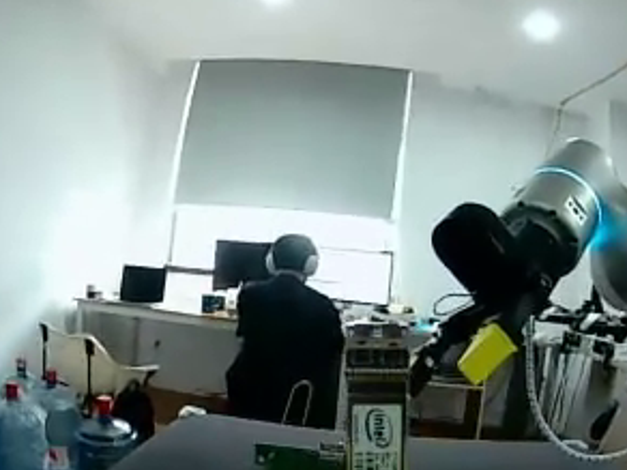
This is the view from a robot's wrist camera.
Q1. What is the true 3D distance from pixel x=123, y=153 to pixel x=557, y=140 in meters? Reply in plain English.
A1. The direct distance between pixel x=123, y=153 and pixel x=557, y=140 works out to 3.18 metres.

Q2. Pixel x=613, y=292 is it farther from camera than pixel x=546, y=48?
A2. Nope.

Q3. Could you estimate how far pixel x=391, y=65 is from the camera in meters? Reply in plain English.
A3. Relative to the camera, pixel x=391, y=65 sits at a depth of 3.14 metres.

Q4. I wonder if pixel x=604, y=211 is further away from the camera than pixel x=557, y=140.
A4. Nope.

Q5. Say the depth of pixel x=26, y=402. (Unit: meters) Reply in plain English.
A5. Pixel x=26, y=402 lies at roughly 1.47 metres from the camera.

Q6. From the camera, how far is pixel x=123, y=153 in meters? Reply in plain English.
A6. In camera coordinates, pixel x=123, y=153 has a depth of 3.08 metres.

